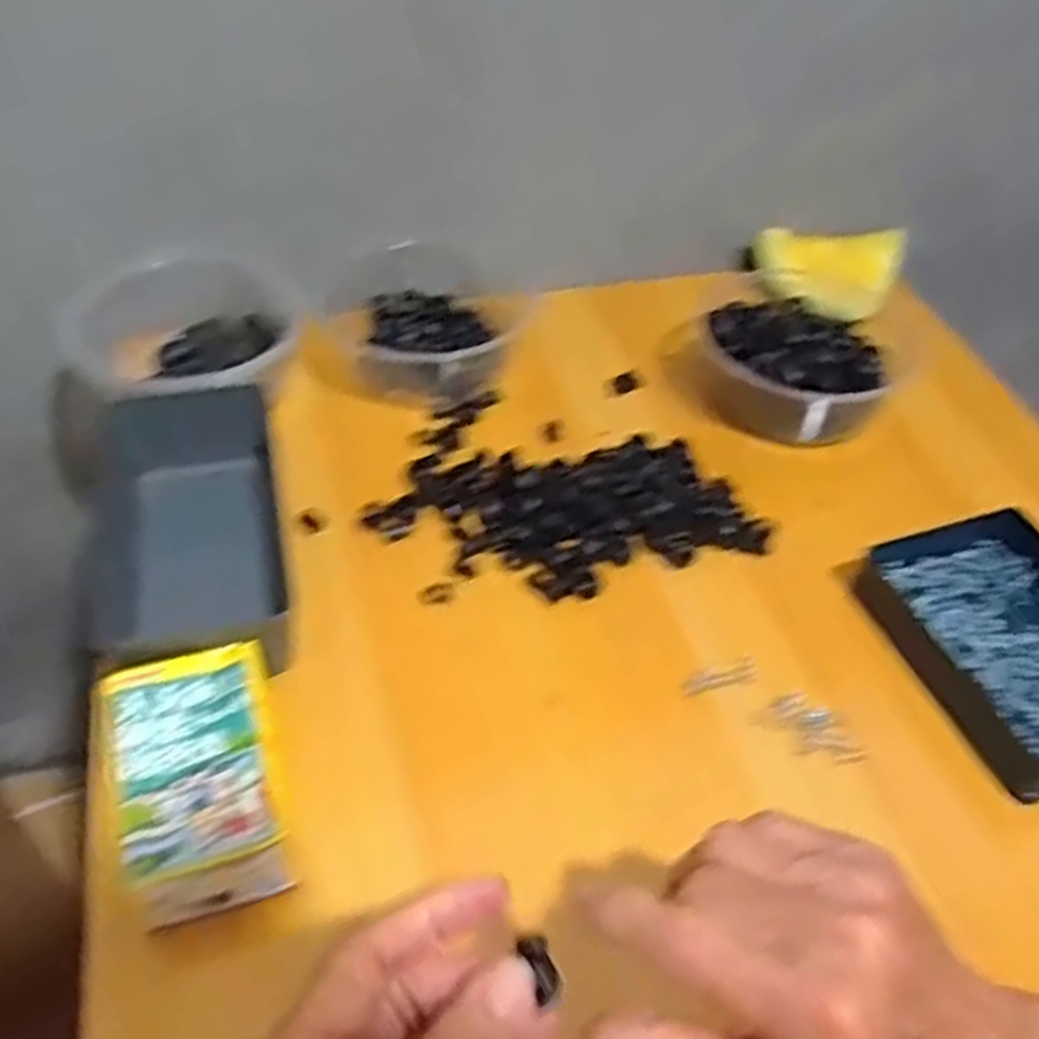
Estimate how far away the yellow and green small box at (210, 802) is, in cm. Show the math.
Endpoints: (175, 656), (212, 914)
Actual size: about 11.2 cm
Apparent size = sqrt((212 - 175)^2 + (914 - 656)^2) = 261 px
Focal length: about 1000 px
Depth = focal length * actual size / apparent size = 1000 * 11.2 / 261 = 42.9 cm
